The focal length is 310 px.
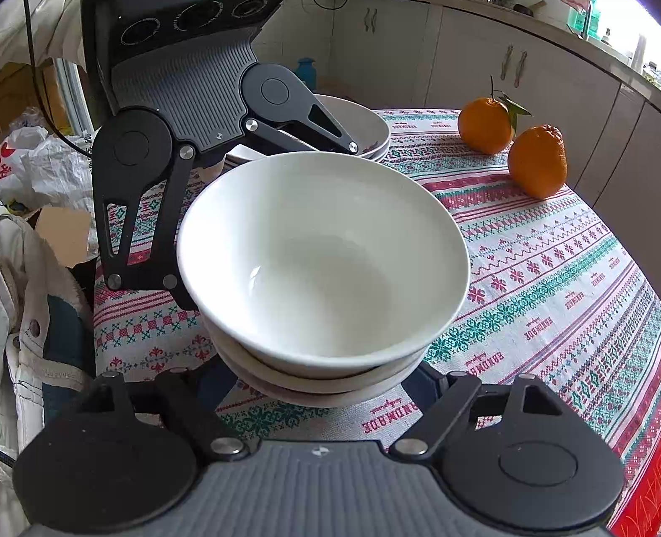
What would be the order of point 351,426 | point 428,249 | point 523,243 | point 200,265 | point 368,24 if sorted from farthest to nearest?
point 368,24, point 523,243, point 351,426, point 428,249, point 200,265

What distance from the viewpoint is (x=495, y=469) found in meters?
0.043

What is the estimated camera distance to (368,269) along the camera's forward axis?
0.150 meters

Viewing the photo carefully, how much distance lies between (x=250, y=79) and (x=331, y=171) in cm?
7.5

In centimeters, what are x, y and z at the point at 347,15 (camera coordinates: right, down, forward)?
(11.3, -143.6, 133.6)

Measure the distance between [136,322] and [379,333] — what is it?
0.529 feet

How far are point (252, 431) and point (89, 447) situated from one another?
120 mm

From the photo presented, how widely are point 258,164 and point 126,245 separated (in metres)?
0.072

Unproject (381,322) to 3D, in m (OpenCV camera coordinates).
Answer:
(0.022, 0.023, 0.134)

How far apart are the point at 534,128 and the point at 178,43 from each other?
0.367m

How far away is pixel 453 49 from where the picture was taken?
0.942 meters

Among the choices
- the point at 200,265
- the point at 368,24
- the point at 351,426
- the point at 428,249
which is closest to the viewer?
the point at 200,265

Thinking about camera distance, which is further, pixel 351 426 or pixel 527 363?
pixel 527 363

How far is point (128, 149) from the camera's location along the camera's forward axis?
11.6 cm

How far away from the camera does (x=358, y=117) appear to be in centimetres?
33.0

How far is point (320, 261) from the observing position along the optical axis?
6.05 inches

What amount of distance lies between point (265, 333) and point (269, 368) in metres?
0.035

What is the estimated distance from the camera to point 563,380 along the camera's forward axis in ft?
0.580

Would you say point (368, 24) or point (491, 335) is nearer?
point (491, 335)

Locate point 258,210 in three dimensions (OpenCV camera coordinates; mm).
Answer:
(-33, -27, 140)

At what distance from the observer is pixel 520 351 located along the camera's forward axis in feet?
0.632

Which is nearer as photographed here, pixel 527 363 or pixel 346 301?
pixel 346 301

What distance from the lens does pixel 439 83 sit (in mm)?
1093
